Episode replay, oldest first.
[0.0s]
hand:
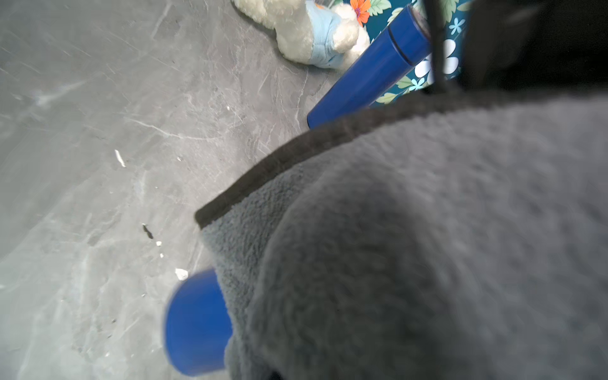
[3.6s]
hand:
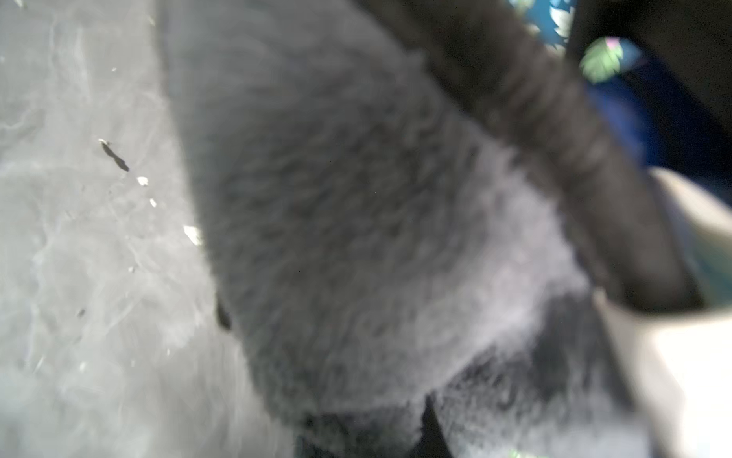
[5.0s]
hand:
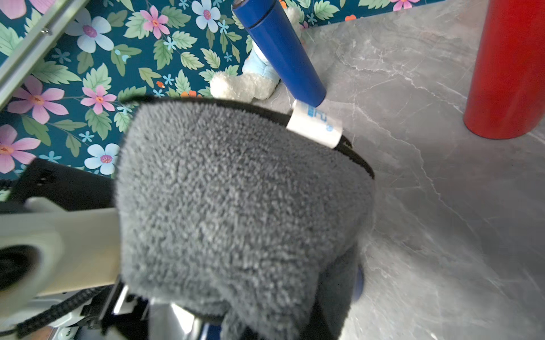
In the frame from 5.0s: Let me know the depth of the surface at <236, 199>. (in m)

It's 0.055 m away.

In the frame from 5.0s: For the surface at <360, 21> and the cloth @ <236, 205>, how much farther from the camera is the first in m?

That's about 0.372 m.

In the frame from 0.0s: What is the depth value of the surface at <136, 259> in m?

It's roughly 0.196 m from the lens.

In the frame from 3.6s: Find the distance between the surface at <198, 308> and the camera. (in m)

0.155 m or so.

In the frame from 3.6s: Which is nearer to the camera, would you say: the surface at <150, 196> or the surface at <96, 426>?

Looks like the surface at <96, 426>.

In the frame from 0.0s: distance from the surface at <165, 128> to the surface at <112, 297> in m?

Just about 0.168 m.

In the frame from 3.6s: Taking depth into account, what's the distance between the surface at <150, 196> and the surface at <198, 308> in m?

Straight line: 0.062 m.

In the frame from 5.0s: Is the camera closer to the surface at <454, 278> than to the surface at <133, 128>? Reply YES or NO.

NO

